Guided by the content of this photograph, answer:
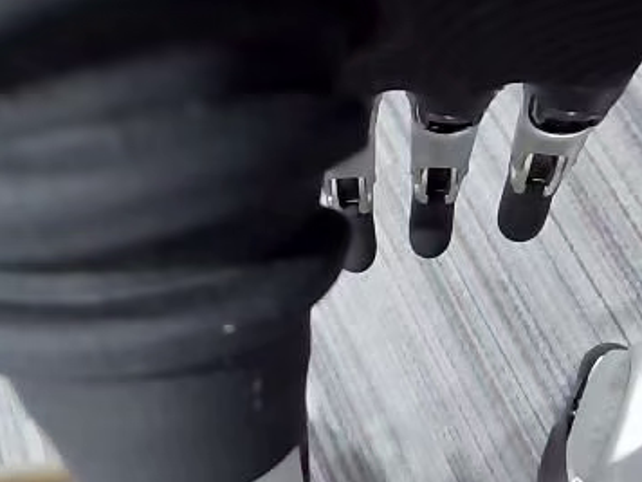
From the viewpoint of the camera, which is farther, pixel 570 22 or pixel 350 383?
pixel 350 383

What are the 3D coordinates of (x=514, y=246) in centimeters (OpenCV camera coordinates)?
(22.1, 0.5, 59.9)

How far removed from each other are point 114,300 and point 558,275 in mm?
587

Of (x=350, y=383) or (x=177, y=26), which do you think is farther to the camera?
(x=350, y=383)

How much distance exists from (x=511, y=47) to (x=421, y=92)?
0.017 metres

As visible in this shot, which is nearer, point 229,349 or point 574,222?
point 229,349

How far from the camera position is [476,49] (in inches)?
3.16

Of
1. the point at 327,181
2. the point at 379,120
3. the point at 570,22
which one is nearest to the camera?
the point at 570,22

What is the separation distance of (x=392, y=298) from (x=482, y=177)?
179mm

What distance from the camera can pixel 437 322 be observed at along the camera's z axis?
24.40 inches

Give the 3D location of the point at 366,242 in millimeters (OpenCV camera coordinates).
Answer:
(15, 1, 177)

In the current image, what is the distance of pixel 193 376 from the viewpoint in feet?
0.179

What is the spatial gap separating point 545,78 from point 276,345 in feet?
0.210

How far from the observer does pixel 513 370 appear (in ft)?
1.848

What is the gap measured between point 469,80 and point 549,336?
53.3 centimetres

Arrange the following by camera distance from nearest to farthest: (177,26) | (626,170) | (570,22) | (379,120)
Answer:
(177,26)
(570,22)
(626,170)
(379,120)

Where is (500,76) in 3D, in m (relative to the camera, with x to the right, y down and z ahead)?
(0.029, -0.026, 0.088)

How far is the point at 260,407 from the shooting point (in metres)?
0.059

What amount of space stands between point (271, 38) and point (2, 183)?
0.081ft

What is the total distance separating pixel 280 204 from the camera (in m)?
0.055

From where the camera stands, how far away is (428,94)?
0.307ft

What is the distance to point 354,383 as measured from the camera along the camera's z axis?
65.0 cm

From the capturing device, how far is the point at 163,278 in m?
0.052
